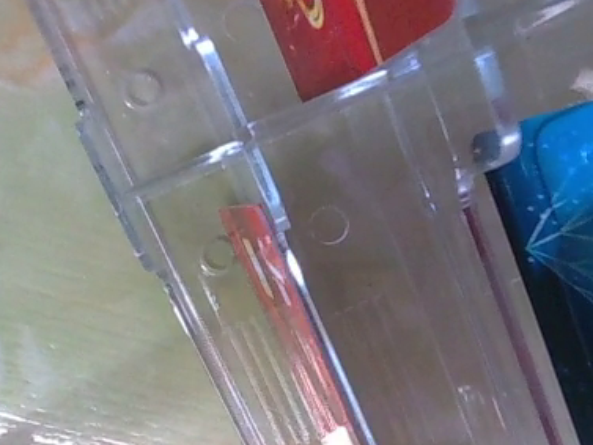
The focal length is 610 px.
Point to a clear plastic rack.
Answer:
(331, 277)

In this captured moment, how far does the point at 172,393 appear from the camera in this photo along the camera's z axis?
0.451ft

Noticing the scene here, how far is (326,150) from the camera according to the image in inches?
5.13

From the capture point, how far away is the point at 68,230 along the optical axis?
0.438 ft

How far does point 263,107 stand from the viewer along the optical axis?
0.426ft

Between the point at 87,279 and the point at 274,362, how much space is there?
1.72 inches

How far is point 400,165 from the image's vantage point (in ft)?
0.427

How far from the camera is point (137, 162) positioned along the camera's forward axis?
0.132m

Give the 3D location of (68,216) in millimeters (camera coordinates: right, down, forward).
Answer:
(-47, -1, 133)

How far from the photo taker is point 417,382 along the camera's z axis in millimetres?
135

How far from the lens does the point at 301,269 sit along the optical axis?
133 millimetres

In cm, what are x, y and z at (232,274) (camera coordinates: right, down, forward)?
(-1.4, 1.1, 13.4)

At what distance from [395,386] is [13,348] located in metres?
0.083

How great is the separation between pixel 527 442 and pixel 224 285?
0.260 ft

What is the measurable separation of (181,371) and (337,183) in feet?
0.177
